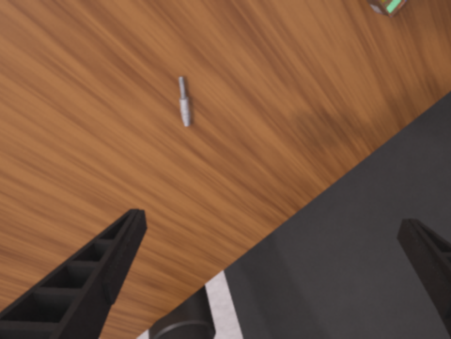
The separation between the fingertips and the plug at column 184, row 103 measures 16.9 centimetres.
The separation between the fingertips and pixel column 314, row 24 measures 20.2 centimetres.
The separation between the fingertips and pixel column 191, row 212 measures 22.9 centimetres.
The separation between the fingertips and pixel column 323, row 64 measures 20.8 centimetres.
